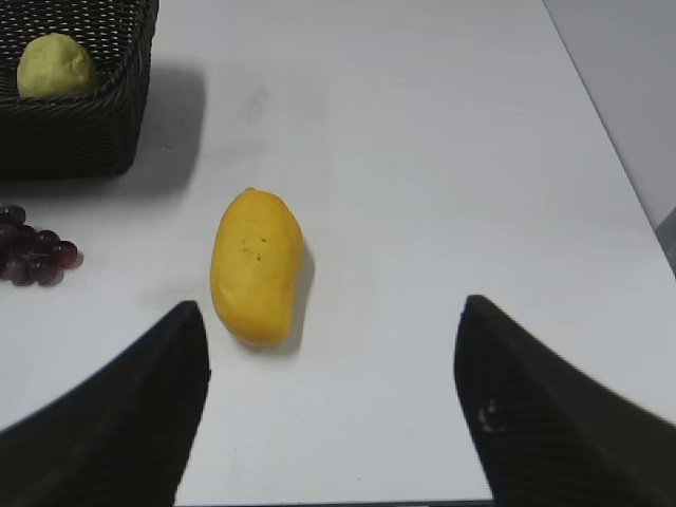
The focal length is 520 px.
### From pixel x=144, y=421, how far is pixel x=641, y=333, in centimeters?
~37.7cm

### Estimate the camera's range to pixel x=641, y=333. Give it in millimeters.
~369mm

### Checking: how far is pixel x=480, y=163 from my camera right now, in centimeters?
~46.6cm

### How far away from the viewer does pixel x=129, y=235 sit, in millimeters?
~418mm

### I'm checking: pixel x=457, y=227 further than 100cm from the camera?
no

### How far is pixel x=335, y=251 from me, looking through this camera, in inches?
~16.1in

